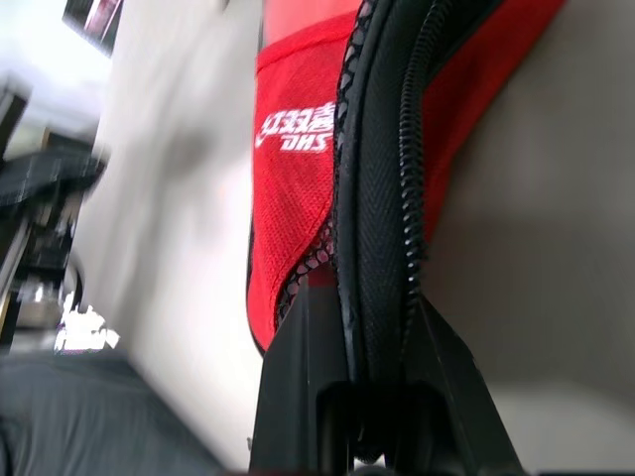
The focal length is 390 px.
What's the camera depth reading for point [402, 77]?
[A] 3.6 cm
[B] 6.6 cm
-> B
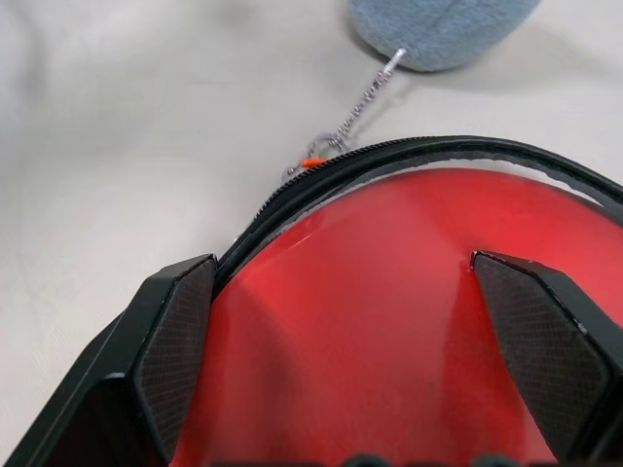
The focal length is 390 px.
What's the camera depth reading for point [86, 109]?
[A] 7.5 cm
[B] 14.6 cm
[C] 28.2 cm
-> B
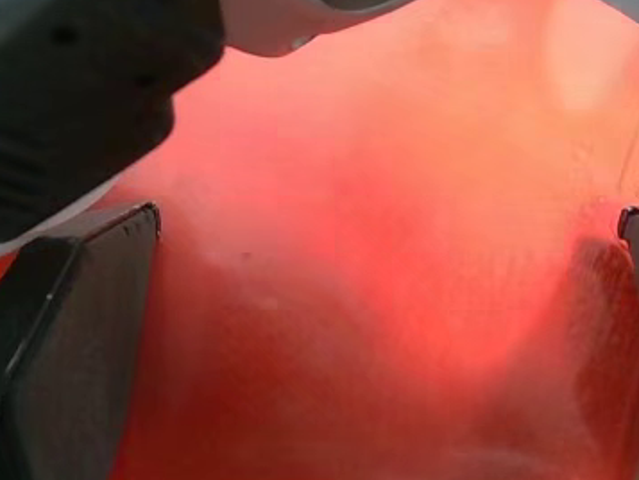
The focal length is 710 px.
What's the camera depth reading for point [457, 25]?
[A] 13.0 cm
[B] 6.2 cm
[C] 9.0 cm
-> A
